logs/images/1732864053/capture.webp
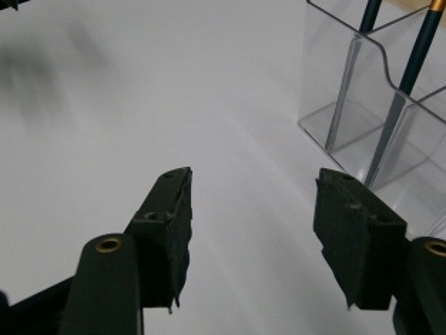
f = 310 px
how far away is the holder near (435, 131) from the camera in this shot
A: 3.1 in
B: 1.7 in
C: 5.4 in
C

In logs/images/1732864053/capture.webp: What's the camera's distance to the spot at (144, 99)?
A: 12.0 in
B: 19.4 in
A

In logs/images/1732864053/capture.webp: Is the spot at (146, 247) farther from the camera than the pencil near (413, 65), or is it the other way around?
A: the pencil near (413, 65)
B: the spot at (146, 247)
A

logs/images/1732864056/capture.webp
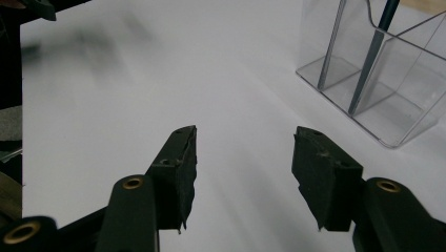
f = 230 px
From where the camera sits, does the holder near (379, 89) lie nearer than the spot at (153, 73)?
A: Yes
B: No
A

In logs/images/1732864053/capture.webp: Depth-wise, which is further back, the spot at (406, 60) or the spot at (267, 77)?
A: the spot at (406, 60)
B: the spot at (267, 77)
B

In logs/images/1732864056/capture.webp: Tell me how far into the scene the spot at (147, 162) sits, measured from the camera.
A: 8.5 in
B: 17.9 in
A

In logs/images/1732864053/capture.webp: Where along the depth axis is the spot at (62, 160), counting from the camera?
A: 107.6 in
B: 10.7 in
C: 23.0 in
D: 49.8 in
B

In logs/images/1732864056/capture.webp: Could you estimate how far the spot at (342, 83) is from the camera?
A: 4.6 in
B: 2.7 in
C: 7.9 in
C

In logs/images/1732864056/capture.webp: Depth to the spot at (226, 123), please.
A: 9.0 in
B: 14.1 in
A

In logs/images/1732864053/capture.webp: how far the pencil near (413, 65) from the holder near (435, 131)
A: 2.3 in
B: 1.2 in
A

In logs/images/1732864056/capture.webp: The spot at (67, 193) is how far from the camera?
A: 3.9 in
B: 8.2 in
B

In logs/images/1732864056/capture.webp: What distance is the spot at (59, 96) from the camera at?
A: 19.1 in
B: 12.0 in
B

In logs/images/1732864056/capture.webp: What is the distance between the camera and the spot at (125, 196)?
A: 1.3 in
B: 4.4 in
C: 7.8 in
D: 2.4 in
D

